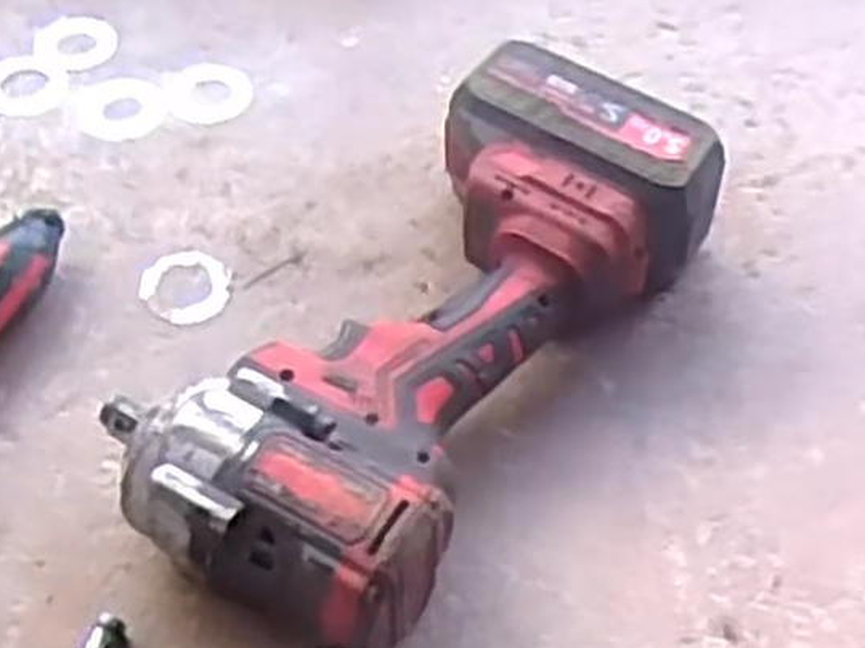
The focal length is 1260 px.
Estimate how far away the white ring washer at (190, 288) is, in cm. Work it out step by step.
Edge pixels: (137, 289), (231, 288)
True size ~ 4.2 cm
Size in the image = sqrt((231 - 137)**2 + (289 - 288)**2) = 94 px
Depth = focal length * true size / size in the image = 1260 * 4.2 / 94 = 56.3 cm
